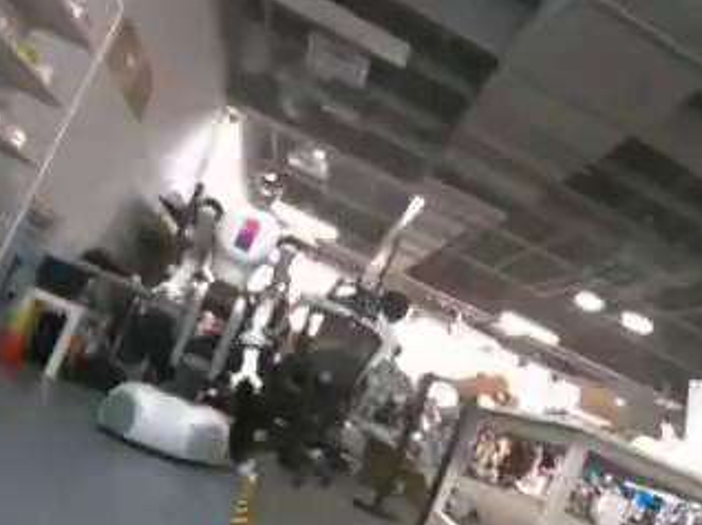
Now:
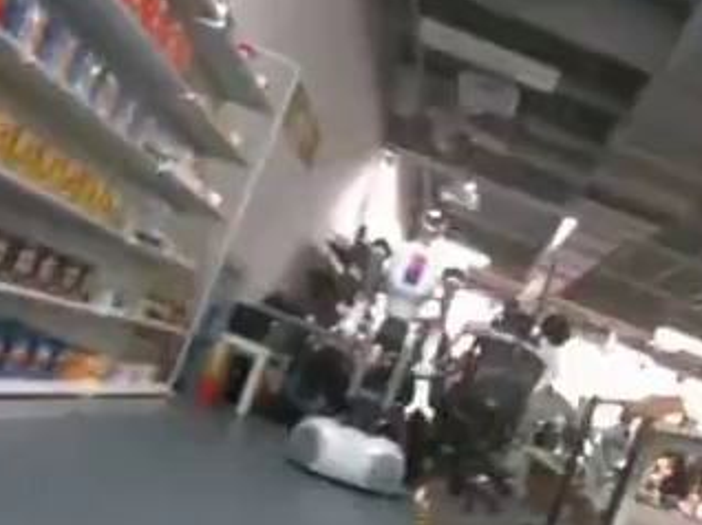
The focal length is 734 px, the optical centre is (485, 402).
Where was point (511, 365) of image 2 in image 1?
[347, 339]
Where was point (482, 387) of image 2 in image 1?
[316, 359]
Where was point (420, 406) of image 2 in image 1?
[248, 376]
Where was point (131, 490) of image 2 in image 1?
out of view
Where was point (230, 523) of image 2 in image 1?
[18, 492]
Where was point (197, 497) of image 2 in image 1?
out of view
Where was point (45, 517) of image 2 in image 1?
out of view
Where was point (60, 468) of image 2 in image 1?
out of view
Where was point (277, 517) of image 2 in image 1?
[76, 486]
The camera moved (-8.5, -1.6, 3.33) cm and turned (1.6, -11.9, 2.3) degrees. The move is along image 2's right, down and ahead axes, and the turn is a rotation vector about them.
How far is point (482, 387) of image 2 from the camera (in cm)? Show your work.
Match in image 1: (316, 359)
Lens distortion: small
Without the rotation = (316, 359) rotated by (-1.6, 11.9, -2.3) degrees = (470, 384)
Parallax in x = 470 − 482 = -12 px
Pixels from centre = 470 − 485 = -15 px
Depth = (focal length × move right − pixels from centre × move ahead) ÷ parallax = (734 × (-8.5) − (-15) × 3.33) ÷ (-12) = (-6239 − (-49.95)) ÷ (-12) = -6189.05 ÷ (-12) = 515.8 cm
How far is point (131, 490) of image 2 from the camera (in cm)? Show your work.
Match in image 1: out of view, so can't triangulate
Depth by eye ≈ 239.3 cm
